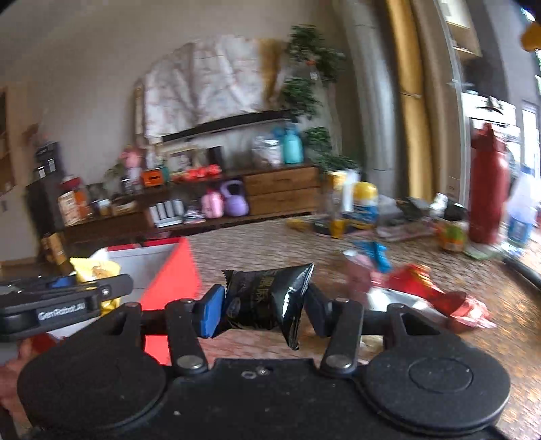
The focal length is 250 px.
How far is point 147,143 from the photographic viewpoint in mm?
1792

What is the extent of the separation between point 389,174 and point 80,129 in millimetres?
2766

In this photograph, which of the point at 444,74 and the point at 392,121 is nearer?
the point at 444,74

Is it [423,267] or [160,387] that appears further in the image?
[423,267]

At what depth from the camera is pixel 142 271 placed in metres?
0.469

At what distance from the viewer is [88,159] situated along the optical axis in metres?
1.971

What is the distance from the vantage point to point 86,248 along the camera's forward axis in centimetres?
205.7

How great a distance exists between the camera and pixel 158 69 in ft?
5.324

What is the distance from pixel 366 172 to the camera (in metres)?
1.708

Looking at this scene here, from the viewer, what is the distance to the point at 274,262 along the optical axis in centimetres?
52.3

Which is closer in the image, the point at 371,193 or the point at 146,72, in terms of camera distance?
the point at 371,193

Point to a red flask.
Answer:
(487, 189)

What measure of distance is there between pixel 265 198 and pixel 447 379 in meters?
1.718

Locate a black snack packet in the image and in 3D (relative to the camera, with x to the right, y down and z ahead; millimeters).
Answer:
(266, 298), at (0, 33, 120)

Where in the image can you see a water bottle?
(521, 216)

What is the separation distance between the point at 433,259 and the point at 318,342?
0.979ft

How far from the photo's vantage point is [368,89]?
139.4 centimetres

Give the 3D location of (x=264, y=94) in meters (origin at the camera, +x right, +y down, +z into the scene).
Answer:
(-0.014, -1.006, 1.678)

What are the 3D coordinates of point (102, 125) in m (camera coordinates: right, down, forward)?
(-1.529, -0.979, 1.845)

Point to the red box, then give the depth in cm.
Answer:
[168, 274], 34.9 cm

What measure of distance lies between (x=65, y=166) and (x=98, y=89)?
90.1 centimetres
